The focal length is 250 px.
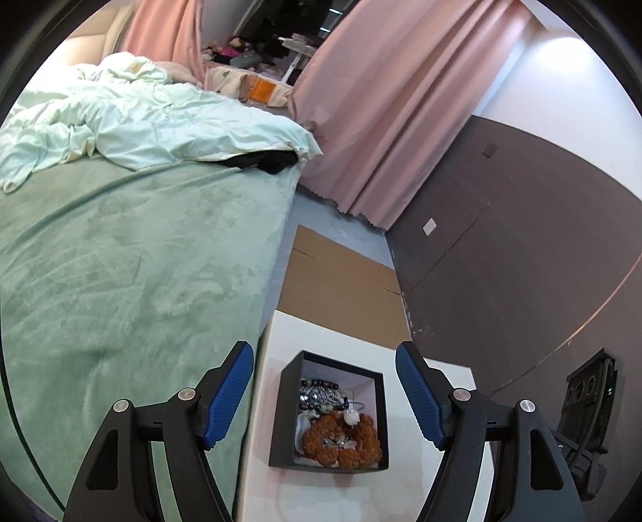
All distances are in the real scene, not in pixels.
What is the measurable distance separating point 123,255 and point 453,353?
1.078 meters

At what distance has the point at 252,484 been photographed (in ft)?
0.544

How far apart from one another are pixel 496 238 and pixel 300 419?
105.4 cm

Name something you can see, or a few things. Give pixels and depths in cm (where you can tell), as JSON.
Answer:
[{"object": "dark wall", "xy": [522, 241], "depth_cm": 72.9}, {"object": "small black open box", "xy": [281, 414], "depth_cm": 21.6}, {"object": "pale duvet", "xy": [141, 129], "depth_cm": 36.0}, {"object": "green blanket", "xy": [120, 281], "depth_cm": 22.9}, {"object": "white table", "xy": [341, 353], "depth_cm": 33.5}, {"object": "brown beaded bracelet", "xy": [341, 440]}]

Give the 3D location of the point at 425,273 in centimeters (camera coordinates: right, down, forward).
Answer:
(55.2, -3.4, 125.8)

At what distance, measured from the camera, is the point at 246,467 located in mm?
178

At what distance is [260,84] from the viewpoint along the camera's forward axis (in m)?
0.954

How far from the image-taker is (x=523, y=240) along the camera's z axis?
72.6 centimetres

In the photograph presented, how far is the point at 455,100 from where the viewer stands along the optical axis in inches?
42.61

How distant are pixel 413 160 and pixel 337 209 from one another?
2.153ft

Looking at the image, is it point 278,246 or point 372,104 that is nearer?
point 278,246

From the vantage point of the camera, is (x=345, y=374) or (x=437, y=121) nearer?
(x=345, y=374)

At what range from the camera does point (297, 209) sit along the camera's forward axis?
4.882ft

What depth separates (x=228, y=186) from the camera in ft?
1.598

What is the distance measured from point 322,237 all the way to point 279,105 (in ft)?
2.887

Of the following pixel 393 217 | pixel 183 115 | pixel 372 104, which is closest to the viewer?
pixel 183 115

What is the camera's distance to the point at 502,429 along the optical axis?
5.6 cm

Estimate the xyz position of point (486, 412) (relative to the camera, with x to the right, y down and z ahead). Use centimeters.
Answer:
(5.7, 4.6, 6.3)
